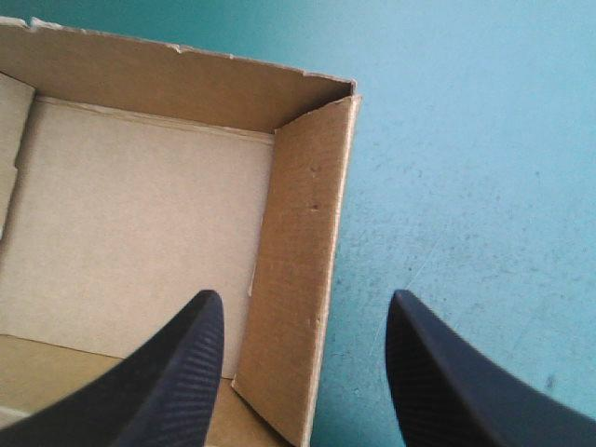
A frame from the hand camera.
Please tell me the depth of the thin pale scratch at (x=421, y=268) as seen from the camera. In centimeters, please. Tell me briefly.
The thin pale scratch at (x=421, y=268) sits 33.0 cm from the camera.
Please tell me the depth of the spot at (x=132, y=343) as seen from the camera. In centimeters, please. Tell me briefly.
The spot at (x=132, y=343) sits 32.8 cm from the camera.
Please tell me the depth of the spot at (x=448, y=166) as seen from the camera. In centimeters, please. Tell me briefly.
The spot at (x=448, y=166) sits 33.9 cm from the camera.
